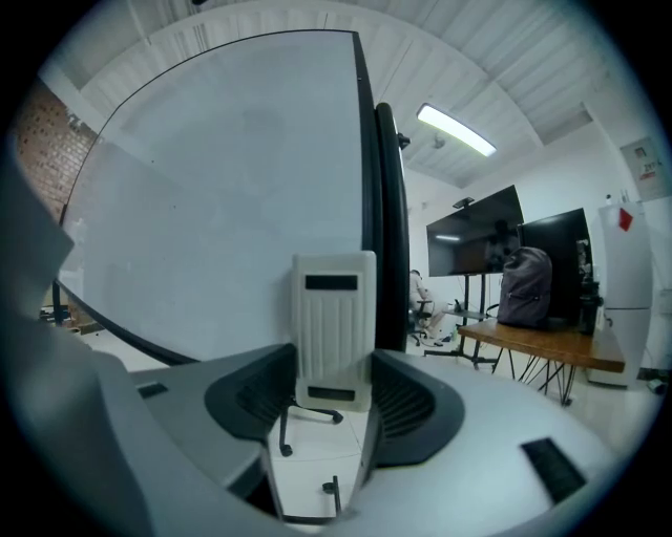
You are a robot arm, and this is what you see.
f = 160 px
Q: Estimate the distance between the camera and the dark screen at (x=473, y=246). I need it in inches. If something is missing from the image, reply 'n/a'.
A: 50.6 inches.
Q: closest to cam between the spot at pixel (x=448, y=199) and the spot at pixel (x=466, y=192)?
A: The spot at pixel (x=466, y=192).
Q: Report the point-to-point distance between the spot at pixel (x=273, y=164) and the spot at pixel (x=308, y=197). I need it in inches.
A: 2.2 inches.
